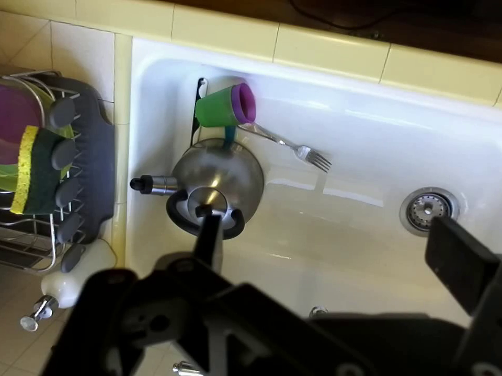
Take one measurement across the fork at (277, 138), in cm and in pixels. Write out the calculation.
Actual size ≈ 19.2 cm
Opposite edges: (247, 123), (330, 166)
Size in pixels = √((330 − 247)² + (166 − 123)²) = 93 px
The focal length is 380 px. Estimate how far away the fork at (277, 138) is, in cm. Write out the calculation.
Depth = focal length × actual size / size in pixels = 380 × 19.2 / 93 = 78.5 cm
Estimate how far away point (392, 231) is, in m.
0.813
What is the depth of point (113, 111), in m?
0.634
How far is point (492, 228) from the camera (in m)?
0.761
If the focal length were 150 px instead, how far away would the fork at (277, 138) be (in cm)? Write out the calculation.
Depth = focal length × actual size / size in pixels = 150 × 19.2 / 93 = 31.0 cm
